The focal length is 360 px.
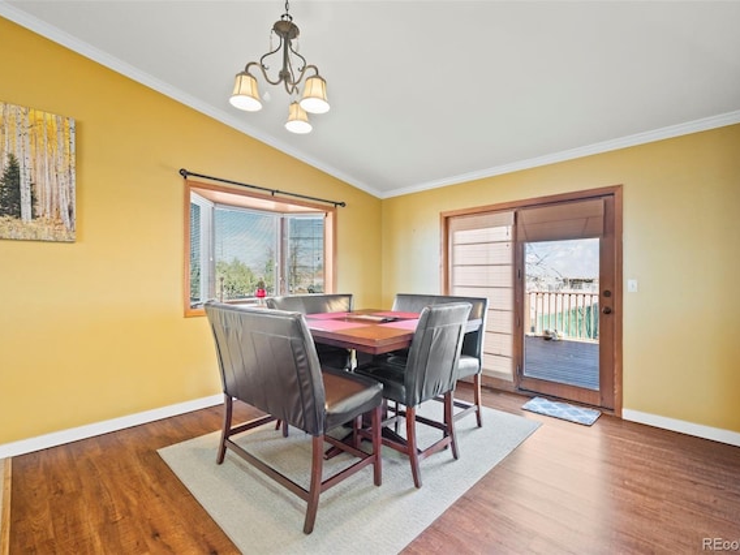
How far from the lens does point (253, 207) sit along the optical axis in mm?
4132

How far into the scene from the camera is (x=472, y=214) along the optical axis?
13.2 ft

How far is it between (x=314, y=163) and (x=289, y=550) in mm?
3576

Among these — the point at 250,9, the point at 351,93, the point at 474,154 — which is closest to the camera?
the point at 250,9

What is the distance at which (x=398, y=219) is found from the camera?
15.6 ft

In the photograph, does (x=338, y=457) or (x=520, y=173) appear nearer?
(x=338, y=457)

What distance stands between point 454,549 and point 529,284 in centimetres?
262

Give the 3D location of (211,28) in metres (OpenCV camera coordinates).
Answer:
(-1.04, -1.64, 2.35)

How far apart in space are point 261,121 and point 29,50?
1.61 meters

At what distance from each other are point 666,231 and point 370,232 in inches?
120

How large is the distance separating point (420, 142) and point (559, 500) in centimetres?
295

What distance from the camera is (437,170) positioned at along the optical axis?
13.0 ft

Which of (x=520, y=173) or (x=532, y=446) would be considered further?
(x=520, y=173)

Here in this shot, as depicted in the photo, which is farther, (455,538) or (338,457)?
(338,457)

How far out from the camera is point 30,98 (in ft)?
7.96

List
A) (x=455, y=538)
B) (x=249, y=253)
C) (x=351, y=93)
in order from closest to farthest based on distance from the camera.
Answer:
(x=455, y=538) < (x=351, y=93) < (x=249, y=253)

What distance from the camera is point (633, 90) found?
2.36 meters

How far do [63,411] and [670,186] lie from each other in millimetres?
4788

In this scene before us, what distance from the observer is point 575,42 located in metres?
2.04

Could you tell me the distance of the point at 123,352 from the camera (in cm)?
282

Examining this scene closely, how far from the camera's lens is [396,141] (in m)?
3.46

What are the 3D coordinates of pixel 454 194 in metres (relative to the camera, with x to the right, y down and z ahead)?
(0.97, -0.96, 4.13)

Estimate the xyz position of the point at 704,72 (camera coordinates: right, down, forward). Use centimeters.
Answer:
(200, -123, 214)
